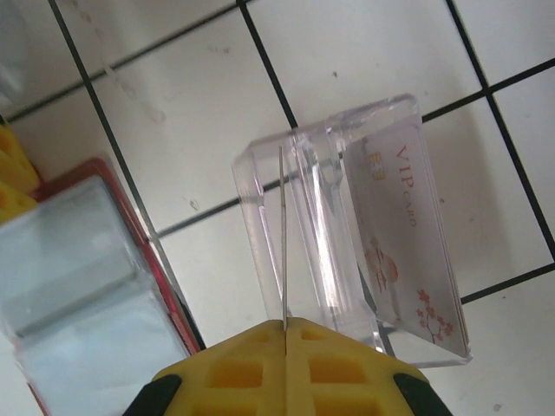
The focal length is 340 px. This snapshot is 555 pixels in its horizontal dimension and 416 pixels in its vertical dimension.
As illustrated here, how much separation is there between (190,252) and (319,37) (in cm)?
14.0

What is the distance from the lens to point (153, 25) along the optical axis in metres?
0.193

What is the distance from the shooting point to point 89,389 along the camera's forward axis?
0.669 feet

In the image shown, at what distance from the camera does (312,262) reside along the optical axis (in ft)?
0.629

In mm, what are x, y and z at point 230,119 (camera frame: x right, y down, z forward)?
(-26, -52, 192)

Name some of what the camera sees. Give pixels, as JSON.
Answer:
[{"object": "clear plastic box", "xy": [346, 117]}]

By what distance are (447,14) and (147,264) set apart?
21.6 cm

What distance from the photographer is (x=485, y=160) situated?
18.1cm

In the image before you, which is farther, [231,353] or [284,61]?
[284,61]

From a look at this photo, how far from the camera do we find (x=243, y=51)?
190 mm

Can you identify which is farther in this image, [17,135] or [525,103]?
[17,135]

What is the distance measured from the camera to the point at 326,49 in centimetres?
18.5

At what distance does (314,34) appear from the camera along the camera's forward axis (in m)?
0.186

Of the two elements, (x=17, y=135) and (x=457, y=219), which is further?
(x=17, y=135)

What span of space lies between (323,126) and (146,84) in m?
0.105

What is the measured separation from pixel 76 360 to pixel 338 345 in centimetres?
19.7

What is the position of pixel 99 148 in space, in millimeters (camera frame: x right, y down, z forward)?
(-105, -37, 200)

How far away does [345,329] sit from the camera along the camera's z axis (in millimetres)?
192
